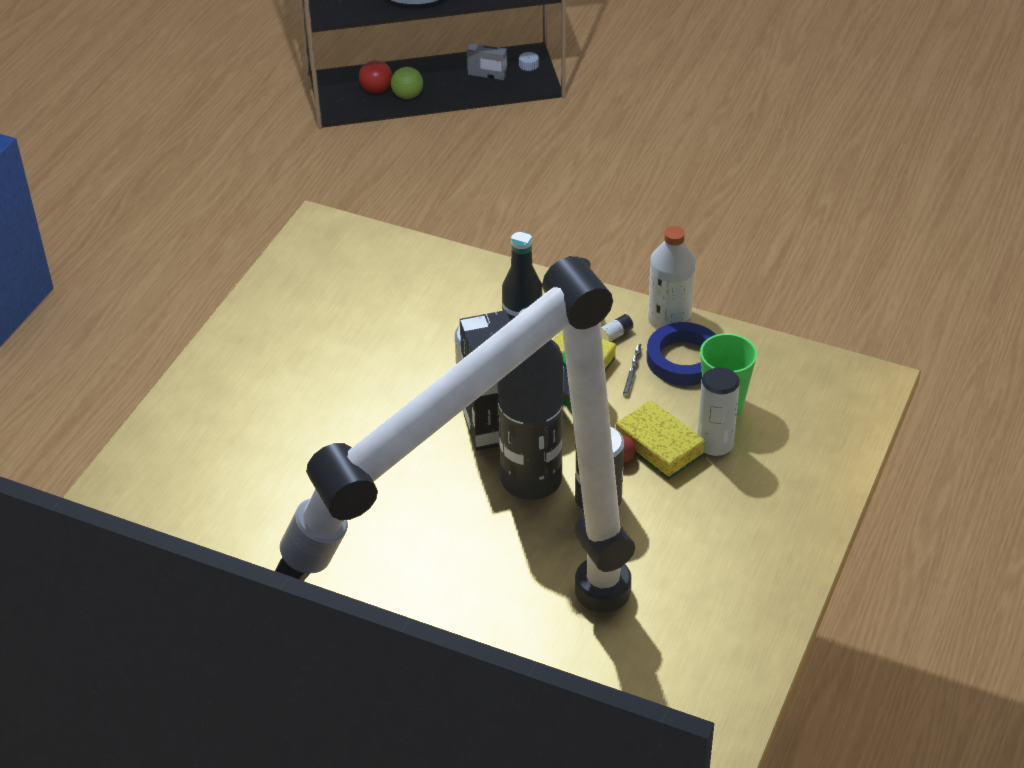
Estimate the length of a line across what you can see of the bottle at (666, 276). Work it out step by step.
Actual span ≈ 6.4 cm
Edge pixels: (650, 276), (693, 278)
Span in the image = √((693 - 650)² + (278 - 276)²) = 43 px
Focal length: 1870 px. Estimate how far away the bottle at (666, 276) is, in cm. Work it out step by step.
Depth = focal length × actual span / span in the image = 1870 × 6.4 / 43 = 278.3 cm
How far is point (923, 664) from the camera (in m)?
3.175
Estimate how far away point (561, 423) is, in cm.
257.2
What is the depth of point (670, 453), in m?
2.649
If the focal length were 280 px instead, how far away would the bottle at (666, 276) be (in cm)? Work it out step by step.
Depth = focal length × actual span / span in the image = 280 × 6.4 / 43 = 41.7 cm
